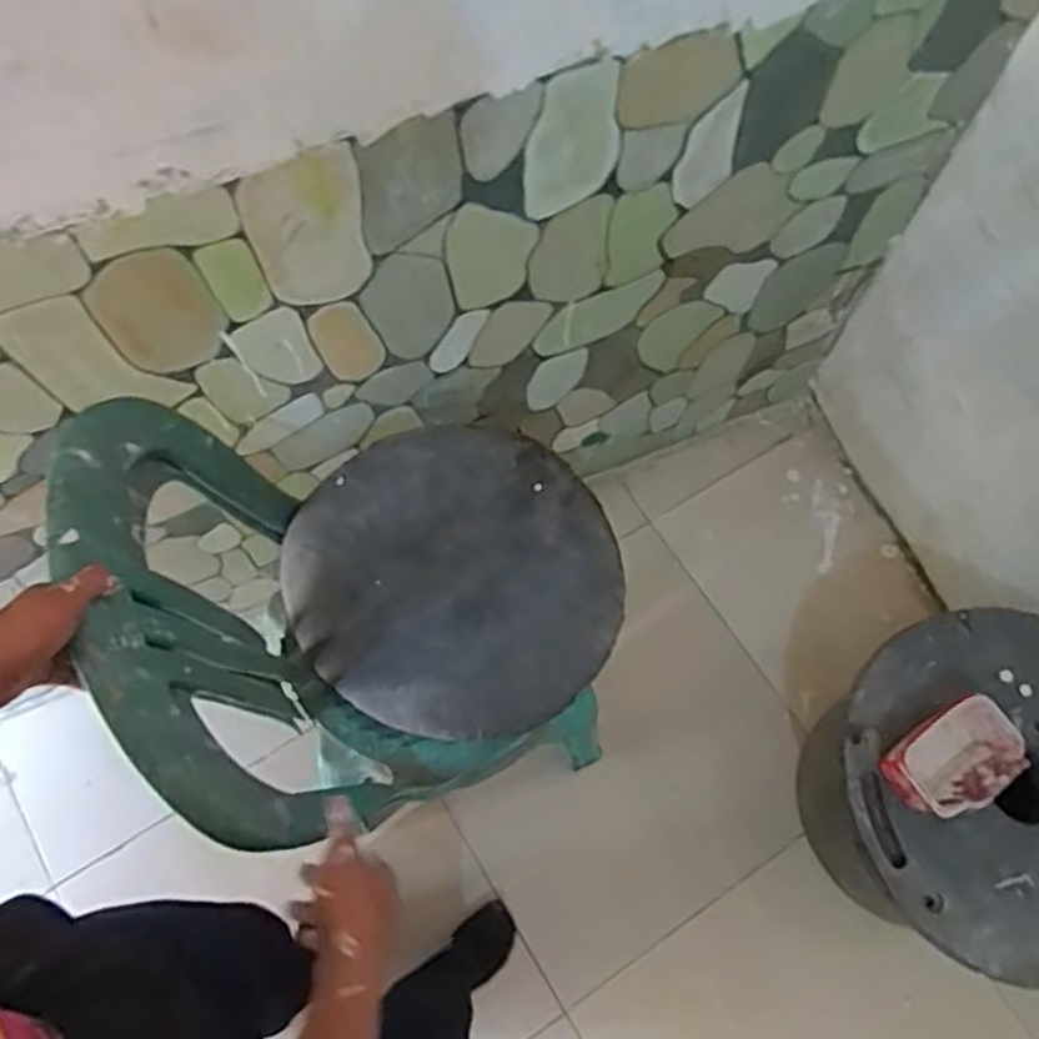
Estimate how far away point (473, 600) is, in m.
0.99
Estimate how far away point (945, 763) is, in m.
1.09
